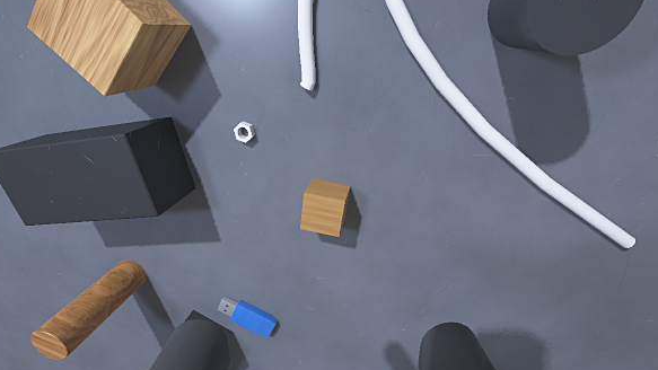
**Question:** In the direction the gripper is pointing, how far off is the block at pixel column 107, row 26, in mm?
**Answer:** 109 mm from the fingertips.

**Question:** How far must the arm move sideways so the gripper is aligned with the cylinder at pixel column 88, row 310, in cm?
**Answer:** I'd say 14.9 cm to the left.

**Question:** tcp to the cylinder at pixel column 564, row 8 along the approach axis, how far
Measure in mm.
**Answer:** Estimated 57 mm.

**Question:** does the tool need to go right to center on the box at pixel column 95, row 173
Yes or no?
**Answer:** No

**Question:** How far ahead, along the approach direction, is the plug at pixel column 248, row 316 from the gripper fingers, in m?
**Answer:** Around 0.161 m forward.

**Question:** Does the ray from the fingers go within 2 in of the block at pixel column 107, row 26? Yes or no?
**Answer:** No

